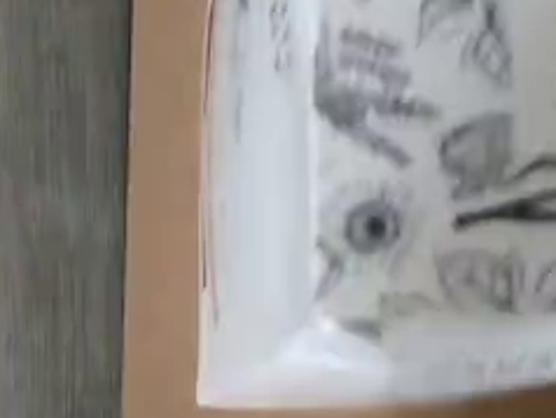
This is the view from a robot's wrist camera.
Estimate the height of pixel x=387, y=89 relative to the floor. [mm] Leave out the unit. 255
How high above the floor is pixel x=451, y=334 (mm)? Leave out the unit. 254
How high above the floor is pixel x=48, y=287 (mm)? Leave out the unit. 0
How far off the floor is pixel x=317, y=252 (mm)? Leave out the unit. 252
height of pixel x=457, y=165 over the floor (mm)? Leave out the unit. 257
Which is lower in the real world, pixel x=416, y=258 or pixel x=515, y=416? pixel x=515, y=416
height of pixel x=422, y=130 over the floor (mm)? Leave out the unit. 256
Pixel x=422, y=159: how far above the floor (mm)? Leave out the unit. 256
